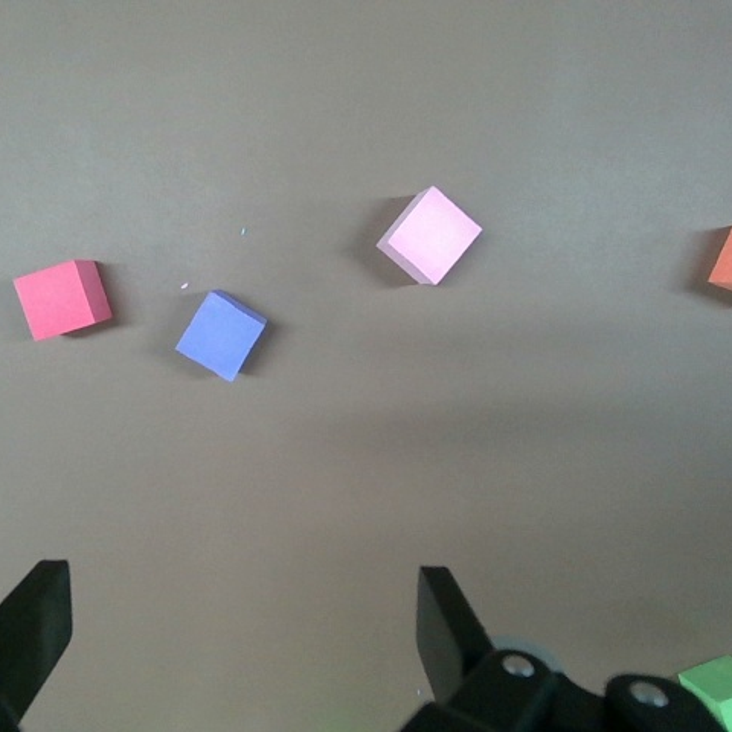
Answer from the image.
* **the pink block seen at x=432, y=232 camera distance:** 52.5 centimetres
* **farther target (the light blue cube, the green block seen at x=723, y=682):** the green block
* **the light blue cube_width:** 5.7 centimetres
* **the pink block seen at x=432, y=232 breadth:** 6.4 centimetres
